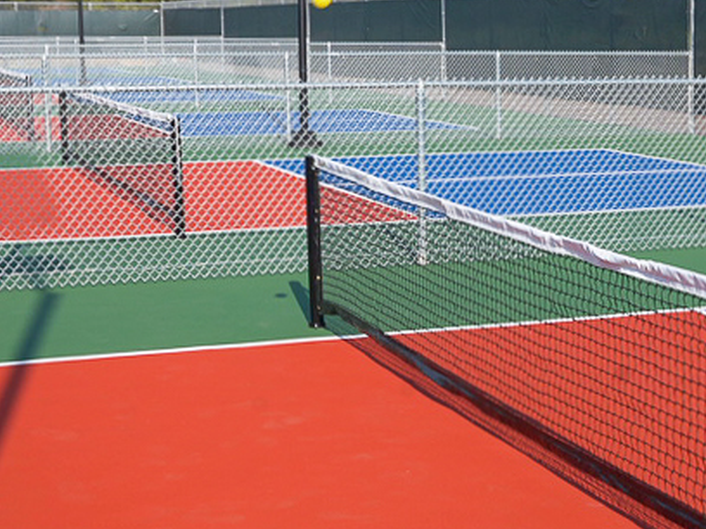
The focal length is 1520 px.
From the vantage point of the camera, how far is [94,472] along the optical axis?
23.9 ft

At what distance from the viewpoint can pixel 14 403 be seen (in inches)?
343

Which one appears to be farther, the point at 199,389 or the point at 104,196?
the point at 104,196

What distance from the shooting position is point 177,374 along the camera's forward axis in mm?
9227

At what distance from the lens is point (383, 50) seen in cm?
3567

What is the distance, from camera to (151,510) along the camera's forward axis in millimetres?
6679

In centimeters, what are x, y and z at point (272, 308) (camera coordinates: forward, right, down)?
(1125, -56, 32)

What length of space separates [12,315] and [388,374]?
351 cm

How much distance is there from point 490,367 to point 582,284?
2.82 meters

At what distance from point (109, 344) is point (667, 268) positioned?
495 centimetres

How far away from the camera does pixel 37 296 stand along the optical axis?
12.1 meters

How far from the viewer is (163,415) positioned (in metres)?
8.26

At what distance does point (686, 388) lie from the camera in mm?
8220

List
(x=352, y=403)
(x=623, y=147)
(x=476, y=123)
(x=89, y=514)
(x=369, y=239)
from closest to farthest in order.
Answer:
(x=89, y=514), (x=352, y=403), (x=369, y=239), (x=623, y=147), (x=476, y=123)

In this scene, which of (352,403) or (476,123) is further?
(476,123)

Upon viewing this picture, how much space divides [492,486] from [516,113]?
23.0 m

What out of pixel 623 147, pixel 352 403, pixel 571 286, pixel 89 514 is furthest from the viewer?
pixel 623 147

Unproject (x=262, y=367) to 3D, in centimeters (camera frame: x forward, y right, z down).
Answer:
(930, -53, 62)

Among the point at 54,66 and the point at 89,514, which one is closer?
the point at 89,514

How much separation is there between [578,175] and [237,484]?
43.2ft

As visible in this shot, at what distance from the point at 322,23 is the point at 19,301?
111 ft

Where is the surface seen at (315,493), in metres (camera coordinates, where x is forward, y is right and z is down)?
(6.77, -0.15, 1.00)

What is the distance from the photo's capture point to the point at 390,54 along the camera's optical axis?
34.9 m
